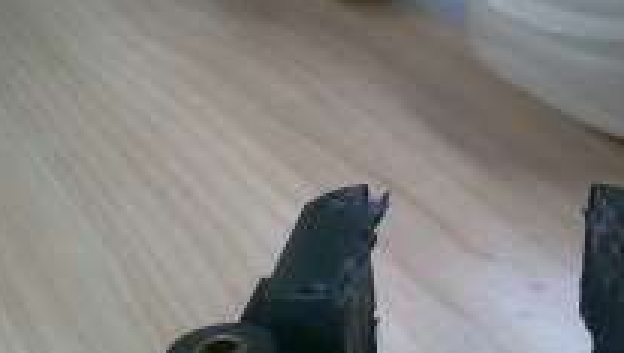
Query: Any idea how far the surface at (372, 101) is from the surface at (296, 330)?
A. 6.3 cm
B. 9.4 cm
C. 13.9 cm
D. 4.3 cm
Result: C.
Query: Quick one: depth of the surface at (40, 194)?
A. 11.2 cm
B. 32.9 cm
C. 16.0 cm
D. 23.0 cm
Result: D.
Query: From the viewpoint of this shot, is the surface at (170, 25) under 20 cm away?
A. Yes
B. No
Result: B.
Query: How far away does the surface at (194, 167) sit from the point where this was shot?
A. 21.4 cm
B. 9.8 cm
Result: A.
Query: Is the surface at (296, 330) at a shallower depth than the surface at (384, 221)?
A. No
B. Yes
Result: B.
Query: Next, the distance between the surface at (351, 49) and the surface at (194, 167).
A. 1.7 cm
B. 6.4 cm
C. 3.3 cm
Result: B.
